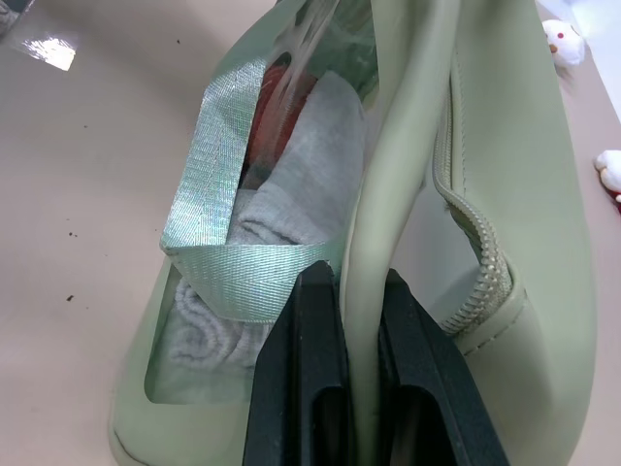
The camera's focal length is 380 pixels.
foreground pick, the point at (x=107, y=38) vs the zipper at (x=474, y=243): The zipper at (x=474, y=243).
the point at (x=462, y=111) depth: 10.5 centimetres.
viewer distance to the point at (x=44, y=429): 14.0 centimetres.
depth to the point at (x=152, y=116): 21.6 centimetres.
which farther the point at (x=114, y=360) or the point at (x=314, y=271): The point at (x=114, y=360).
